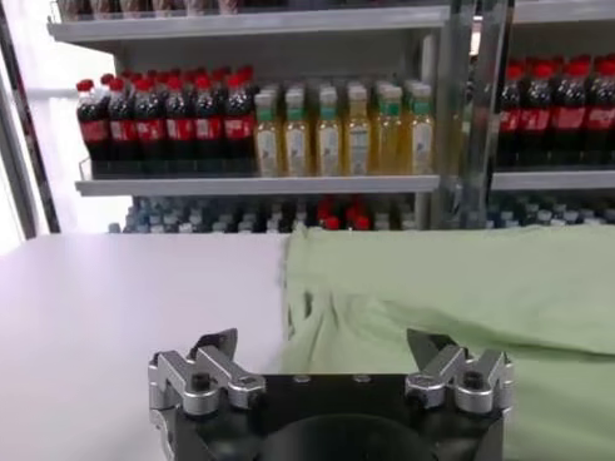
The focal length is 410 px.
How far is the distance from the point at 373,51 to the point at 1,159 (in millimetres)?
1579

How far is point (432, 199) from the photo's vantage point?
1015 mm

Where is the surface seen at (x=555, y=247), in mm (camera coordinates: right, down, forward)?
(254, 17, 426)

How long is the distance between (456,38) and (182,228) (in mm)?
768

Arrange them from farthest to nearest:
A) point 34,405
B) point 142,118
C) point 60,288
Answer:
point 142,118 > point 60,288 > point 34,405

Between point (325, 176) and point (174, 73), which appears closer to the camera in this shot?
point (325, 176)

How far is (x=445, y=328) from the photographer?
1.007 ft

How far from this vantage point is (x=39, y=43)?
4.945ft

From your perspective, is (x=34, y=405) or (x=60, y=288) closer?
(x=34, y=405)

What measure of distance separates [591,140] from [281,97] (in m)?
0.74

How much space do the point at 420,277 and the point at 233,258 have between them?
185 millimetres

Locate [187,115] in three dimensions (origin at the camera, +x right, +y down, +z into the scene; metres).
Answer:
(-0.283, -0.269, 0.969)

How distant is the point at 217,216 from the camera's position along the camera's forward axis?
1.20 m

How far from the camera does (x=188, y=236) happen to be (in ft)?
1.56

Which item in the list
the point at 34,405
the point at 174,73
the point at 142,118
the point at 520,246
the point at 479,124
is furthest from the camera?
the point at 174,73

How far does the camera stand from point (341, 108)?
0.99 metres

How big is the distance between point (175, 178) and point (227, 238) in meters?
0.60

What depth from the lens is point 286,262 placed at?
1.355 feet

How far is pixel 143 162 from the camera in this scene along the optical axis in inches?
40.04

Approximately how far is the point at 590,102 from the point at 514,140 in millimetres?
178

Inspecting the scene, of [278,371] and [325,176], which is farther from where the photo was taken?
[325,176]

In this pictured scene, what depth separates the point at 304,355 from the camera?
0.28m

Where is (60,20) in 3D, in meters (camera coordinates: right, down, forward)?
(-0.577, -0.489, 0.952)
